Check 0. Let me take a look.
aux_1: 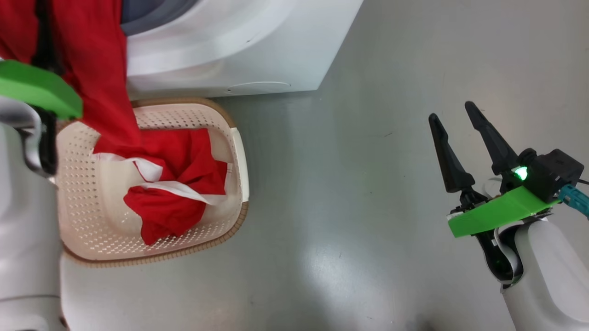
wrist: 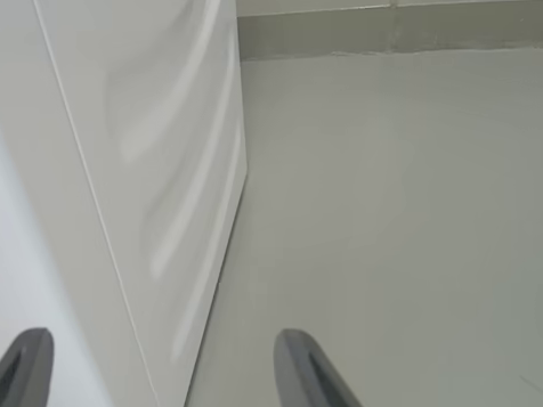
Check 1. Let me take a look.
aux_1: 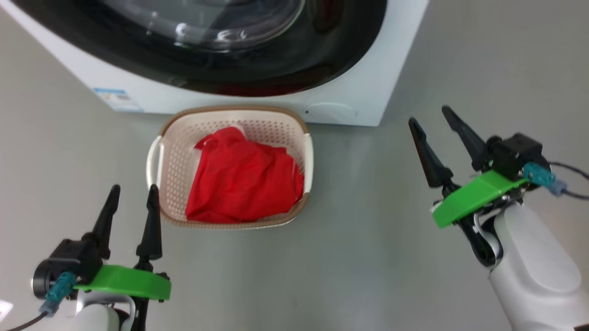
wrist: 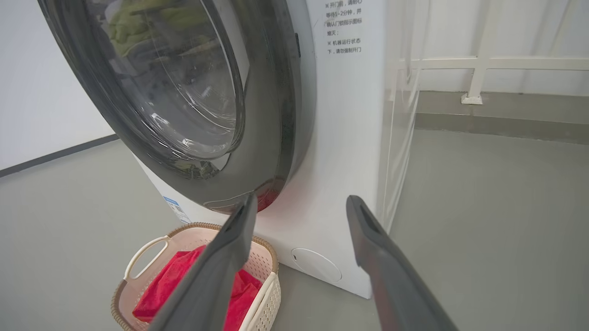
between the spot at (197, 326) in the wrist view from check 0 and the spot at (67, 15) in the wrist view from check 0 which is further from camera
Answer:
spot at (197, 326) in the wrist view from check 0
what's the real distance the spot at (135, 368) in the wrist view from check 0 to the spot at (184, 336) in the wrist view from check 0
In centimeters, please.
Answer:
10.6
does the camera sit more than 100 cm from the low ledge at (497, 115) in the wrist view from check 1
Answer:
no
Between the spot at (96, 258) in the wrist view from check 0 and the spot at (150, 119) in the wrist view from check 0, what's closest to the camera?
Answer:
spot at (96, 258) in the wrist view from check 0
